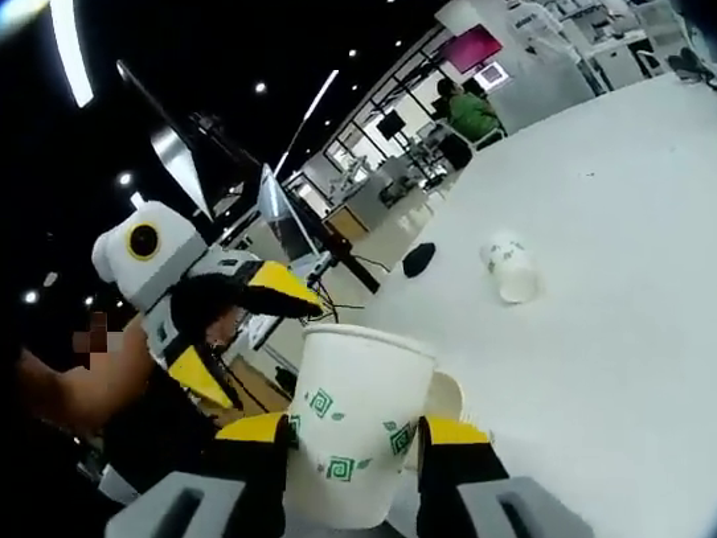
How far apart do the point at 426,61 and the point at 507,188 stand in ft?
17.55

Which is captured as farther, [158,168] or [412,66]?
[412,66]

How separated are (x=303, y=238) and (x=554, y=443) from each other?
579 mm

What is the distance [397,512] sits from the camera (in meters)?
0.20

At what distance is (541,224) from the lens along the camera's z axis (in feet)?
1.30

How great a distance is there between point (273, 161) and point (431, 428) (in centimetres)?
605.7

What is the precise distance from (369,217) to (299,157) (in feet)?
7.17

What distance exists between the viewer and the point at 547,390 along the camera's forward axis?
200 millimetres

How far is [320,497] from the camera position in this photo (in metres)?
0.08

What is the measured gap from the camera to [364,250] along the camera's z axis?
416.3 cm

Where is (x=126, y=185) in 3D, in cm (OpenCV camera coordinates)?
(-242.9, -92.4, 207.9)

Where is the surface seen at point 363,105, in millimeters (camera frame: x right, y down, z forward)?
(117, -3404, 5053)

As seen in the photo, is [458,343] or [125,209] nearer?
[458,343]

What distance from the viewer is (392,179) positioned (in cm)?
512.4

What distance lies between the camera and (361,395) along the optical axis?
0.09 meters

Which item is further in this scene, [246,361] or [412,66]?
[412,66]

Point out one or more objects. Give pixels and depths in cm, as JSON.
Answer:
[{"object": "white paper cup", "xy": [356, 426], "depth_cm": 8.7}]

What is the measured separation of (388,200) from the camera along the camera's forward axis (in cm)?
518.9
